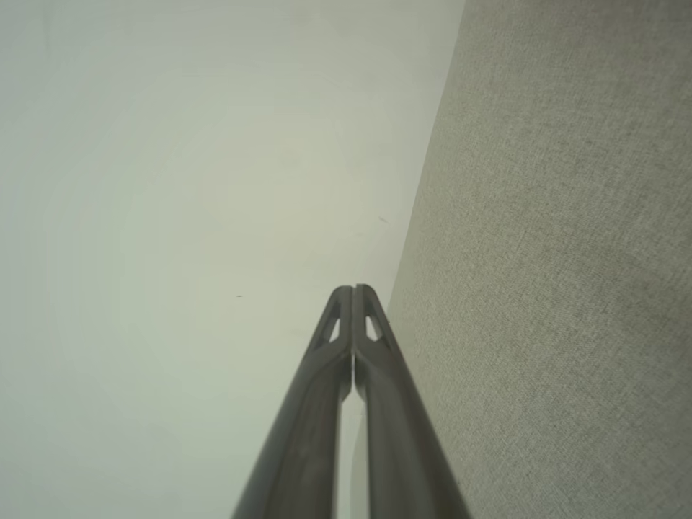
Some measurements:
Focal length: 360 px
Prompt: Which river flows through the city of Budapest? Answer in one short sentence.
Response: The Danube flows through Budapest.

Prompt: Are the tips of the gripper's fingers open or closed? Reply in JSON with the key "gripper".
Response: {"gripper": "closed"}

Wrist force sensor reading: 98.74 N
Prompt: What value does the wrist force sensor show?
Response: 98.74 N

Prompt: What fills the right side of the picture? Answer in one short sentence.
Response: It is a surface covered in grey woven fabric.

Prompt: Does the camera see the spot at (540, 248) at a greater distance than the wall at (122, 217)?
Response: no

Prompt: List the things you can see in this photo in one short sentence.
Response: I can see two grey gripper fingers, a plain pale surface and a grey woven fabric surface.

